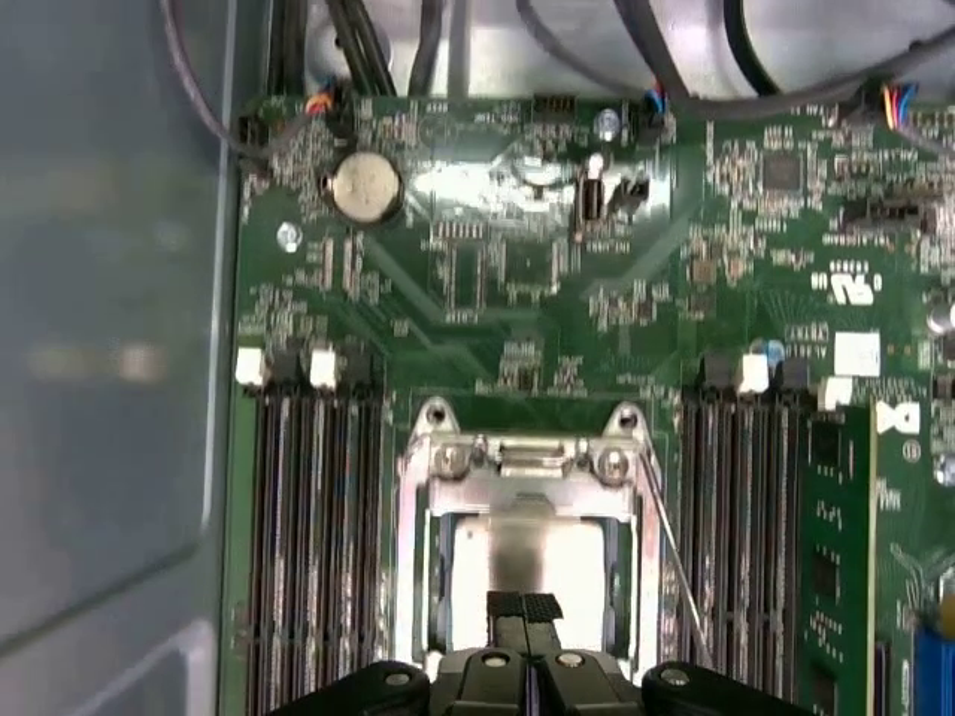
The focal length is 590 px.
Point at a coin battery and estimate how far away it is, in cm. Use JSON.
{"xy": [363, 187], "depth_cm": 17.2}
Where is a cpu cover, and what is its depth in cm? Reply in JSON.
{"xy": [517, 461], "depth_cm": 16.8}
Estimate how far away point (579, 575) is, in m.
0.164
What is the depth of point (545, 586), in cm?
16.4
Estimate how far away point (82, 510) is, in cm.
11.9
